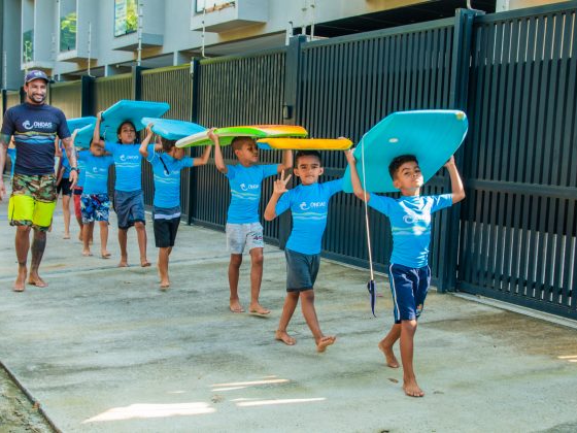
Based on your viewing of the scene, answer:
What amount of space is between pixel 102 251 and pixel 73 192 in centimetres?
184

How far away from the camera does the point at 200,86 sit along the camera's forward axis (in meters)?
13.3

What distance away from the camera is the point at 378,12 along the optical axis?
593 inches

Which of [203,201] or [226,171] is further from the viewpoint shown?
[203,201]

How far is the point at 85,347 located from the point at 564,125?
4.52 metres

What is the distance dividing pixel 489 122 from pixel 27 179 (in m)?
4.63

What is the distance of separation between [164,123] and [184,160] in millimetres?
476

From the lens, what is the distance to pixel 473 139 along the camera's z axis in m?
7.80

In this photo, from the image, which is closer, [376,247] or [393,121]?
[393,121]

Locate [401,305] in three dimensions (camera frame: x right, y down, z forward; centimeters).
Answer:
(72, 57, 494)

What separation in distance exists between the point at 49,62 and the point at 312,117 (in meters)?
24.7

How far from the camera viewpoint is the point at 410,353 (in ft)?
15.9

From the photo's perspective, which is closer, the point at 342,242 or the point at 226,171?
the point at 226,171

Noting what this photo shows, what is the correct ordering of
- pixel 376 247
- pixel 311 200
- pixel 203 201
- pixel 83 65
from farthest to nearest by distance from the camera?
pixel 83 65 > pixel 203 201 > pixel 376 247 > pixel 311 200

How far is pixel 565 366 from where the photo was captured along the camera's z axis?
5495 mm

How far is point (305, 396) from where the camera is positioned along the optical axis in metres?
4.82

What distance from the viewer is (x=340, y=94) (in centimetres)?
963

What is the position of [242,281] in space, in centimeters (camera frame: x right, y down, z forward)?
(-51, 72, 854)

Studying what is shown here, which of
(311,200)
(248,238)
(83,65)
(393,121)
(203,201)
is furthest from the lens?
(83,65)

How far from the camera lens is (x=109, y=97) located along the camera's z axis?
17120 mm

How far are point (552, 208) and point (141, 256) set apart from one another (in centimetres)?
476

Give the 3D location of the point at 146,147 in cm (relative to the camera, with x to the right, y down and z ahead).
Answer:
(-152, -74, 830)

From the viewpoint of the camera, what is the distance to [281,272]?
910 cm
